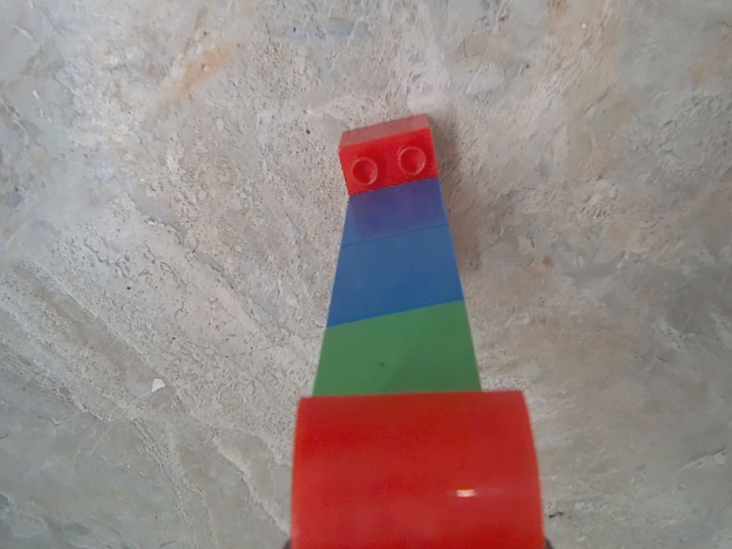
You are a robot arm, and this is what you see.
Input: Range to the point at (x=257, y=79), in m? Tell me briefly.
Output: The distance between the lens and the point at (x=257, y=79) is 0.193 meters.
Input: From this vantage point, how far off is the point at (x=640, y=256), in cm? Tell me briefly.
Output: The distance between the lens and the point at (x=640, y=256) is 22.0 centimeters.
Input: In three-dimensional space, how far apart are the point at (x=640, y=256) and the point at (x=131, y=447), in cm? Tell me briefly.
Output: The straight-line distance between the point at (x=640, y=256) and the point at (x=131, y=447) is 23.2 centimeters.
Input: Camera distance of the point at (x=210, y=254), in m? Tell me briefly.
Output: The point at (x=210, y=254) has a depth from the camera of 0.225 meters.
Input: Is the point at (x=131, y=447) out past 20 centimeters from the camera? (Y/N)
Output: Y
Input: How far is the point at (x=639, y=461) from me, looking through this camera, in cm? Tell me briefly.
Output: The depth of the point at (x=639, y=461) is 27.1 centimeters.
